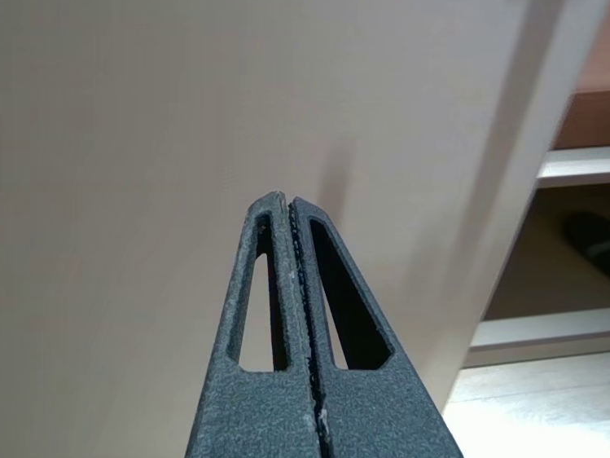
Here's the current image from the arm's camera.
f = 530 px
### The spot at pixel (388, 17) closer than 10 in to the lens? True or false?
false

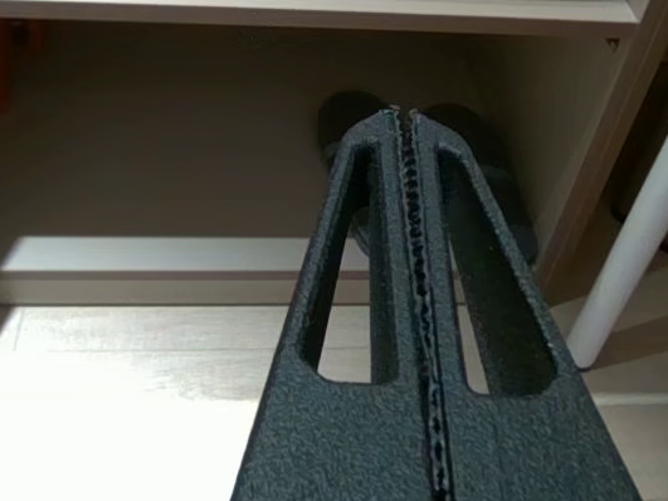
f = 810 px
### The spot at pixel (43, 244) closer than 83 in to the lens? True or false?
true

